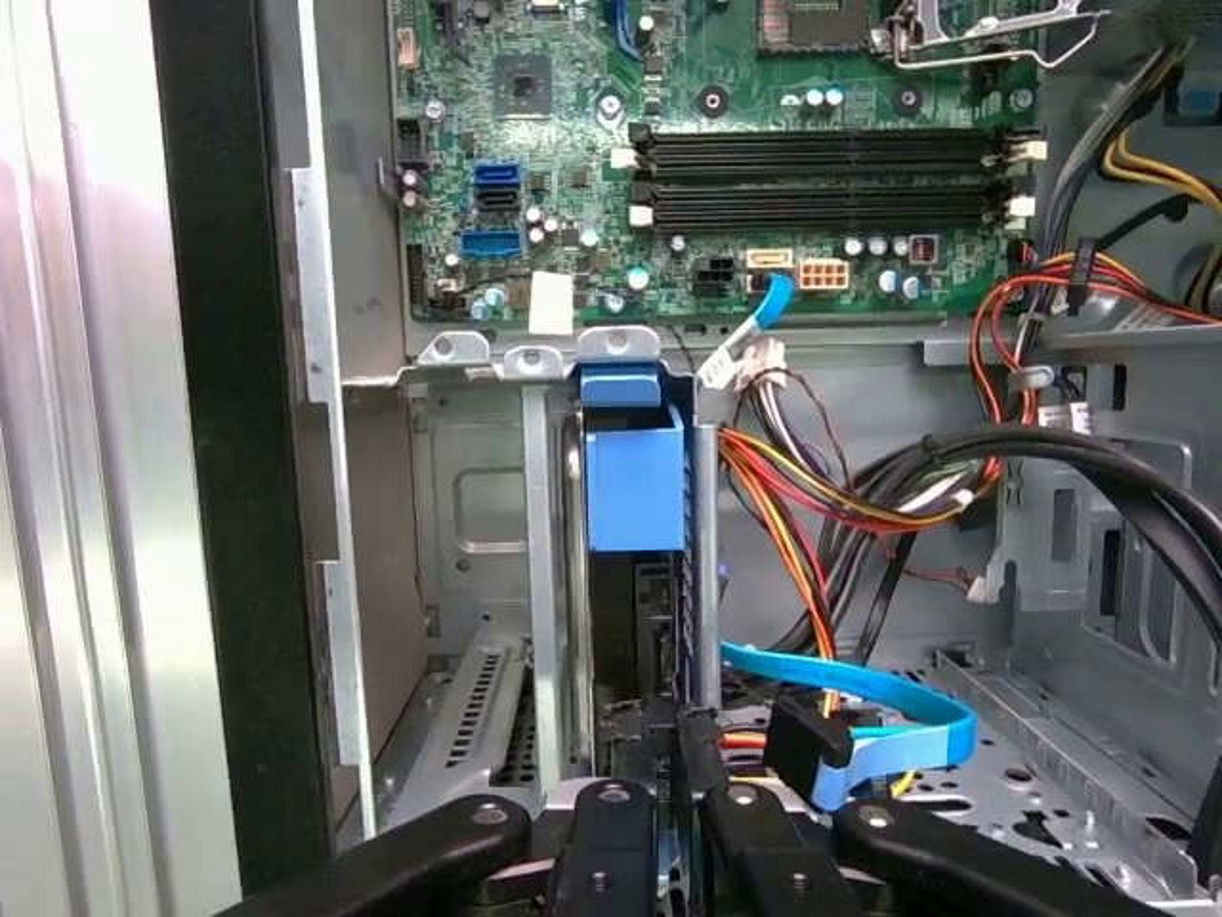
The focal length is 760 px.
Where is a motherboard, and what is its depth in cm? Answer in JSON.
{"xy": [617, 161], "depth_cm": 27.4}
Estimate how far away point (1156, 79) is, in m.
0.277
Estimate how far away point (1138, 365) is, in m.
0.241
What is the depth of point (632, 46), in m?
0.285
